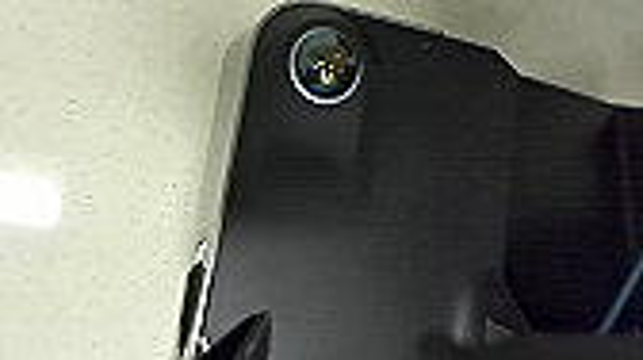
Between point (346, 97) and point (44, 277), the more distant from the lens is point (44, 277).
Point (55, 158) appears at a camera distance of 46.5 centimetres.
Point (78, 155) lies at roughly 47.1 centimetres from the camera.
Along the camera's viewing axis, point (384, 155) is 26.5 centimetres out.
